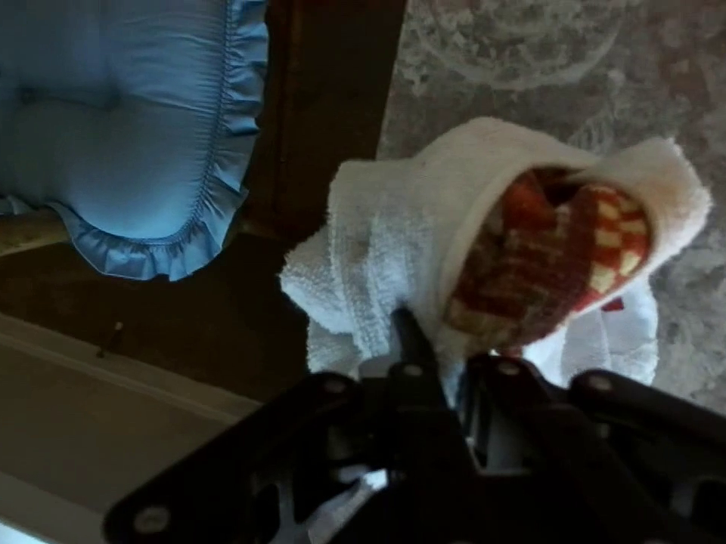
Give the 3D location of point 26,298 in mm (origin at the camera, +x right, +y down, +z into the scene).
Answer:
(-715, 57, 1140)

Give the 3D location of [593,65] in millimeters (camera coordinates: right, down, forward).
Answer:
(131, -118, 326)

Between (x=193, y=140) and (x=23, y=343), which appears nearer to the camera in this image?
(x=193, y=140)

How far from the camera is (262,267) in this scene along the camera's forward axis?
0.985m

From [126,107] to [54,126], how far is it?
97 mm

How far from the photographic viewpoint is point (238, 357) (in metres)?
1.023

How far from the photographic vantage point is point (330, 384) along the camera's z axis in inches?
4.68

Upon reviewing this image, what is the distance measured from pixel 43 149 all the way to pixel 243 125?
0.743 ft

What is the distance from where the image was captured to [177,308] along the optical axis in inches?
41.06

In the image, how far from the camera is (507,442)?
0.114 metres

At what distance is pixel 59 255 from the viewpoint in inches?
43.28

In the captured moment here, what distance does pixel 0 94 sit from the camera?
603mm

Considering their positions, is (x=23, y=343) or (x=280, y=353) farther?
(x=23, y=343)

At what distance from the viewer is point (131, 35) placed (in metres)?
0.512

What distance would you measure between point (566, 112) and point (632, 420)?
0.259m

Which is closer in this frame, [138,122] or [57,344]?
[138,122]

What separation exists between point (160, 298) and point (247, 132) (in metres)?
0.631
